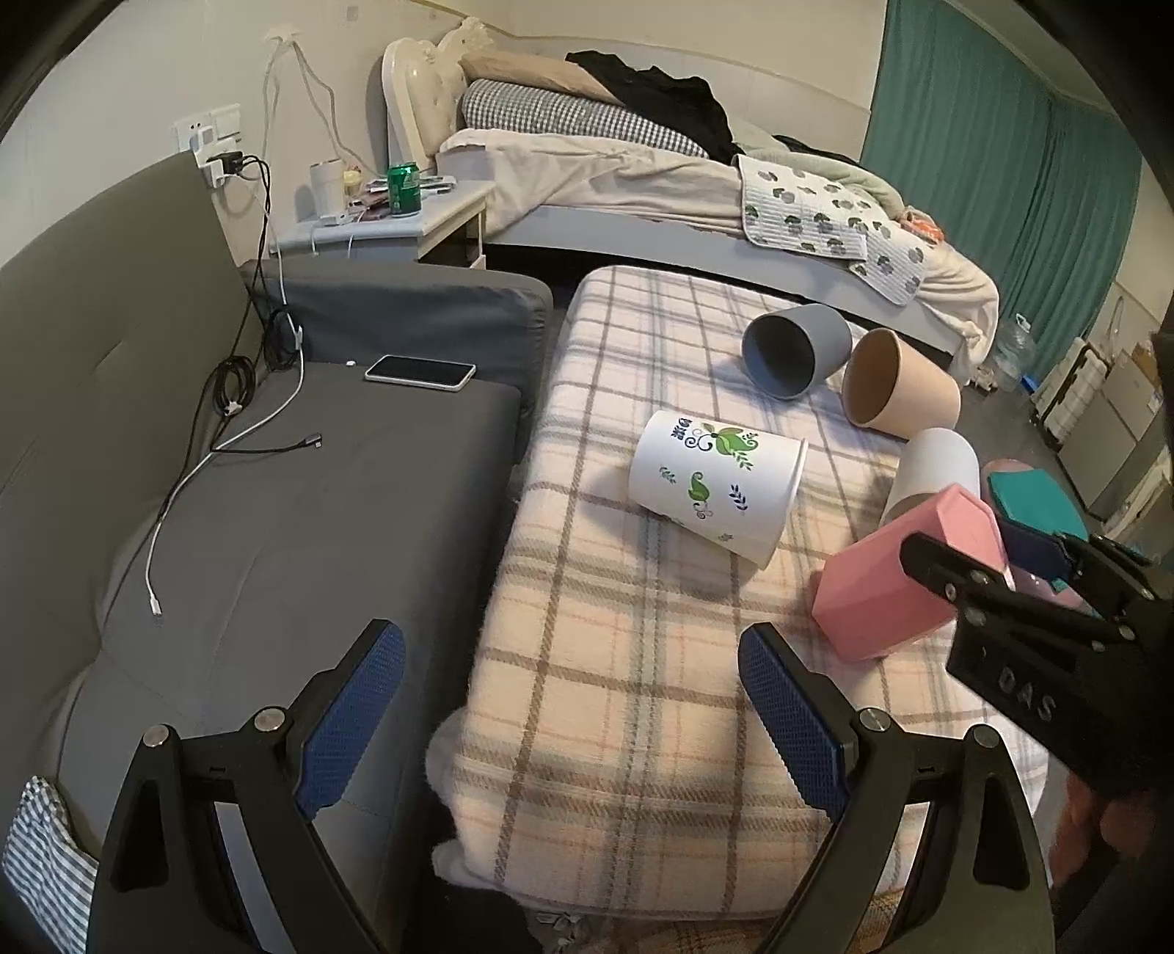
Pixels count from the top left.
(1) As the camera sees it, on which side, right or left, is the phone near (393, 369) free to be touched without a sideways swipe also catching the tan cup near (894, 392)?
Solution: left
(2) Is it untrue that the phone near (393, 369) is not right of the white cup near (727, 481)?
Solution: no
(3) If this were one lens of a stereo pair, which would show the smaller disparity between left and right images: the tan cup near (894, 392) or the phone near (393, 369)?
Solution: the phone
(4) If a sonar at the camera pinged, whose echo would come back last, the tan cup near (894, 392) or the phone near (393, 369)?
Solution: the phone
